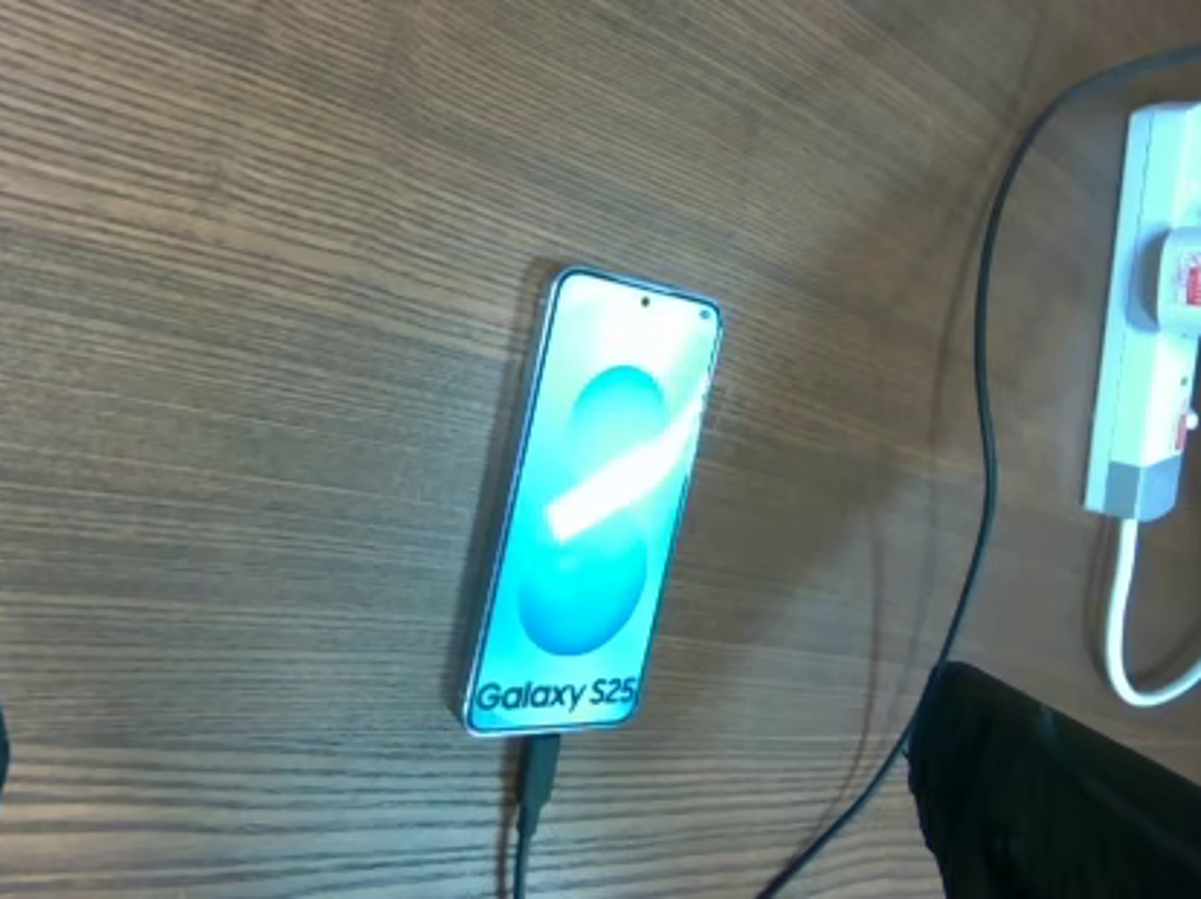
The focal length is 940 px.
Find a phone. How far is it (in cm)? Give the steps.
Pixel: (625, 358)
Edges: (544, 730), (641, 282)
Apparent size = √((641 − 544)² + (730 − 282)²) = 458 px
Actual size ≈ 14.5 cm
Distance from the camera = focal length × actual size ÷ apparent size = 940 × 14.5 ÷ 458 = 29.8 cm
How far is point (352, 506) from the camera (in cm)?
26.0
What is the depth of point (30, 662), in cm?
22.2
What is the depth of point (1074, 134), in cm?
42.2
